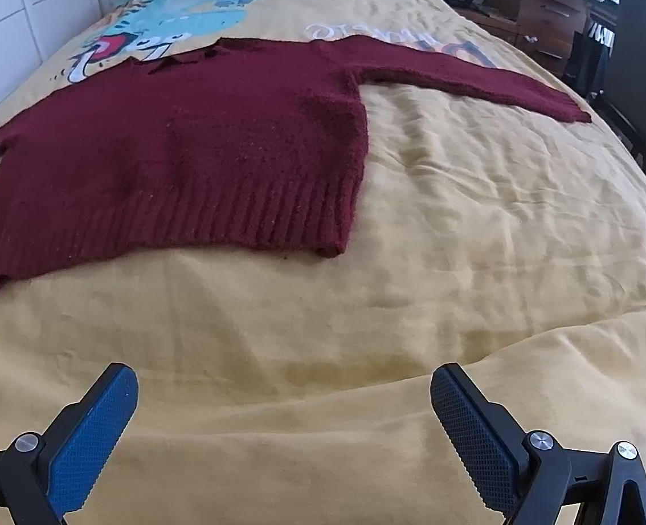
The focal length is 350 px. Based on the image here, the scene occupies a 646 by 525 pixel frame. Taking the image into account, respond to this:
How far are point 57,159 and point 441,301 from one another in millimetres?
454

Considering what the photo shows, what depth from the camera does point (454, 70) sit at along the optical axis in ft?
1.531

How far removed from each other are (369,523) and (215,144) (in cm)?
34.5

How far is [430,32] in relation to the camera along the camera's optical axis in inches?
26.27

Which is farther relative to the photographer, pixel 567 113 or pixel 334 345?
pixel 567 113

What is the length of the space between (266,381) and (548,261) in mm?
260

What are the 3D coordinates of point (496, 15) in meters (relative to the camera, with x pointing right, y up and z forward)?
(0.930, 1.253, 1.314)

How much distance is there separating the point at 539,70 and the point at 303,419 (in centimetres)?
81.5

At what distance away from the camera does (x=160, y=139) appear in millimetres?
348

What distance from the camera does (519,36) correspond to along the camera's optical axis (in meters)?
1.320

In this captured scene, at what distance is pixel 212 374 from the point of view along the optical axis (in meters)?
0.223

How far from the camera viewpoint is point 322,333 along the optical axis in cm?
23.6

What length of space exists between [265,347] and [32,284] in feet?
0.774

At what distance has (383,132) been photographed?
36.3 cm

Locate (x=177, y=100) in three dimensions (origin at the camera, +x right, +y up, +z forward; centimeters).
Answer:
(-18.7, 21.6, 40.1)

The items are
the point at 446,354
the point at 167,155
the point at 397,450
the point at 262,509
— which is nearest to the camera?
the point at 262,509

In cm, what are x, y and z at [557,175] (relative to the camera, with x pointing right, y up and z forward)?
(28.3, 10.2, 34.3)

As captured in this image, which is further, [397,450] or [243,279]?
[243,279]

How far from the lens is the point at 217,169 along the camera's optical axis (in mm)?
314

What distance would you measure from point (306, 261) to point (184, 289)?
3.71 inches

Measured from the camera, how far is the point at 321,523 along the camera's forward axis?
123 mm

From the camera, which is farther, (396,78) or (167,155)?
(396,78)

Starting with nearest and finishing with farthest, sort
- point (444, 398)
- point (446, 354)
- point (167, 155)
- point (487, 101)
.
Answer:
point (444, 398) < point (446, 354) < point (167, 155) < point (487, 101)
